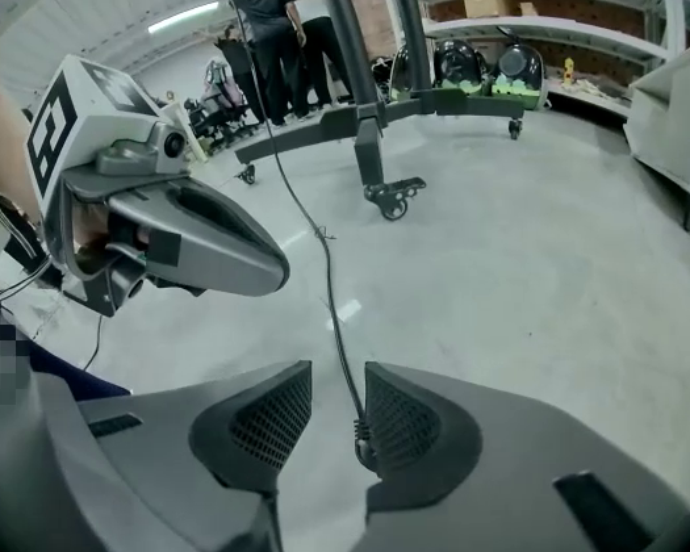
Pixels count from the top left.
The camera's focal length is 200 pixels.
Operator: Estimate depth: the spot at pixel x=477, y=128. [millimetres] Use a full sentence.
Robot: From where the picture was taken, the spot at pixel x=477, y=128 is about 507 mm away.
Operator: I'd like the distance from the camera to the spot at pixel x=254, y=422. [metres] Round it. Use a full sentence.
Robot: The range from the camera to the spot at pixel x=254, y=422 is 0.06 m.
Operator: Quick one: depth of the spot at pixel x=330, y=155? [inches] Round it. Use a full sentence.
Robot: The spot at pixel x=330, y=155 lies at roughly 22 in from the camera.
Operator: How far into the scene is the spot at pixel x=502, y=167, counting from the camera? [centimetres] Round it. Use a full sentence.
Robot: From where the picture was taken, the spot at pixel x=502, y=167 is about 32 cm away.
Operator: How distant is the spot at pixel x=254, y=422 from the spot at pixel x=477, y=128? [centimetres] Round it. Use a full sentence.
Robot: The spot at pixel x=477, y=128 and the spot at pixel x=254, y=422 sit about 86 cm from each other.
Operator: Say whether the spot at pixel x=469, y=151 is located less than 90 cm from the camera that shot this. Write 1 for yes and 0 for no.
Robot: 1
